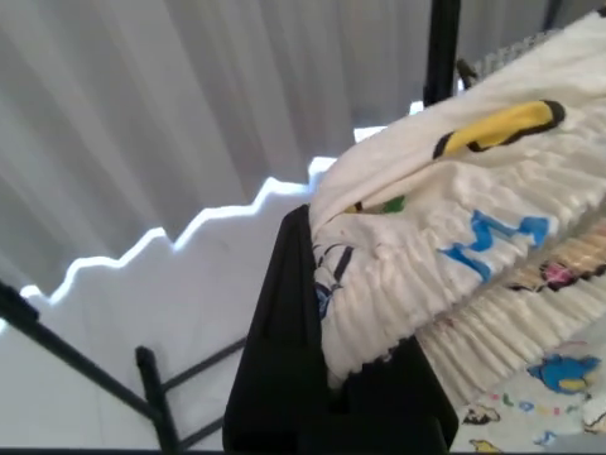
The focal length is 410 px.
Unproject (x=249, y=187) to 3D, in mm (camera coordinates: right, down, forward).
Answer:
(-169, -121, 1268)

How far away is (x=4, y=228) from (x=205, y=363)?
1.981 ft

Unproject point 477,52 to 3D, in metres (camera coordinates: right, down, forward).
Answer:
(0.572, -0.576, 1.392)

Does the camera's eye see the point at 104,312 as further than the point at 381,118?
No

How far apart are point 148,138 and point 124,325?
487 millimetres

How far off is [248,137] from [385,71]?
0.471 meters

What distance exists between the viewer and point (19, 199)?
0.962 metres

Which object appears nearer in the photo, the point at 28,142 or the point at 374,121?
the point at 28,142

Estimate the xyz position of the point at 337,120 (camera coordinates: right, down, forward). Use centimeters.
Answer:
(10.2, -32.4, 127.0)

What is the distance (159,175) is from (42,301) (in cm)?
49.6

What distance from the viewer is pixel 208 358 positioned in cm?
95.7

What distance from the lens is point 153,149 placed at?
105.0 cm

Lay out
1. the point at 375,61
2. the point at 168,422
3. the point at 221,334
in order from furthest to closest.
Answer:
the point at 375,61, the point at 221,334, the point at 168,422

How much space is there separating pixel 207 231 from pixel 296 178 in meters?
0.321

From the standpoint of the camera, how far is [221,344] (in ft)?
3.215

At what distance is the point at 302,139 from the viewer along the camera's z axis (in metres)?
1.263

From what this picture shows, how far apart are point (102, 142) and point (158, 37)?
0.284 metres

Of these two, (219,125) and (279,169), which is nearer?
(219,125)

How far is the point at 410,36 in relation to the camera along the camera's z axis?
123.7cm

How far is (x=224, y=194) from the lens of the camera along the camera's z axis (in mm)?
1236

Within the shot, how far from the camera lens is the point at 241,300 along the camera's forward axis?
105.2 cm

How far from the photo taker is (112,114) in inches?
37.12

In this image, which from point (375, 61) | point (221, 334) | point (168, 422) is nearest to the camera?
point (168, 422)
